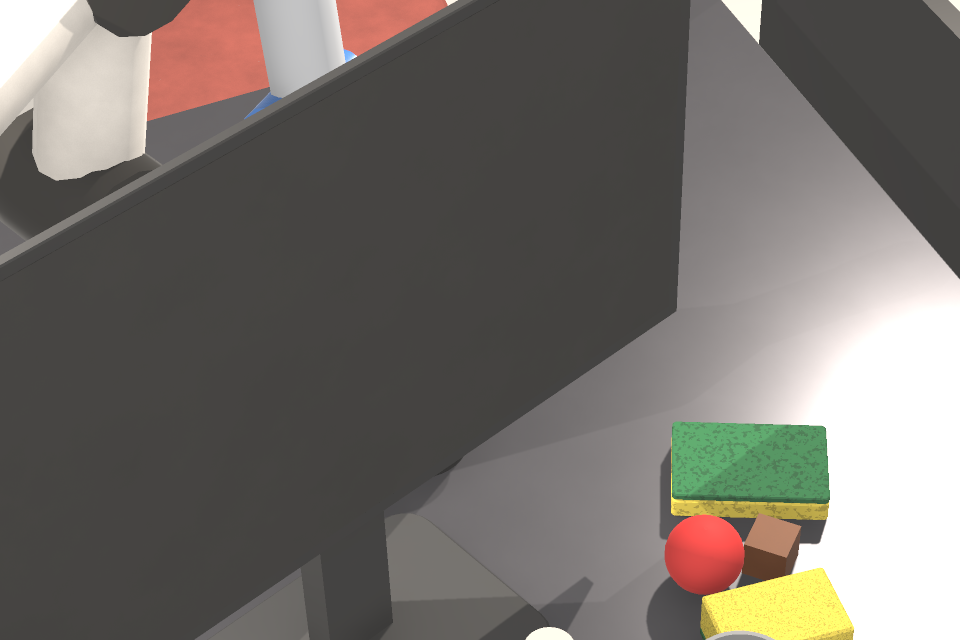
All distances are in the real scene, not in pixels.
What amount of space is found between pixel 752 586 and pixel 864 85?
0.677 m

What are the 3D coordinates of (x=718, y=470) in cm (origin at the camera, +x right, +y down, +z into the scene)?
(17.6, 11.1, 172.0)

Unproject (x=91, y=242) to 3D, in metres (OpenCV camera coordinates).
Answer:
(-0.203, -0.040, 1.218)

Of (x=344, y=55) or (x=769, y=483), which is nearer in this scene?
(x=769, y=483)

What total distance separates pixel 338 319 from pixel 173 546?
16.9 centimetres

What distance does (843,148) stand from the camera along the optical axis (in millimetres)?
2018

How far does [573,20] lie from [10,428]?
1.378ft

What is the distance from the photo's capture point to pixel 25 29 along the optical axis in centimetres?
150.3

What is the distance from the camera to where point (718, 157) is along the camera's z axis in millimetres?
2013

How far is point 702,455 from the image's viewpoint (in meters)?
1.731

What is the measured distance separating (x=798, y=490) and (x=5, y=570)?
63.7 cm

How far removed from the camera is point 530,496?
5.706 ft

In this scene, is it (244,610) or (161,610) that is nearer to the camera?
(161,610)

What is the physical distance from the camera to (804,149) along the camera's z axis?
2.018m

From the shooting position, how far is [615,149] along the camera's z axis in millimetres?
1510

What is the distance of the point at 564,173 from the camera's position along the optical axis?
1.484m

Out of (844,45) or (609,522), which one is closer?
(609,522)
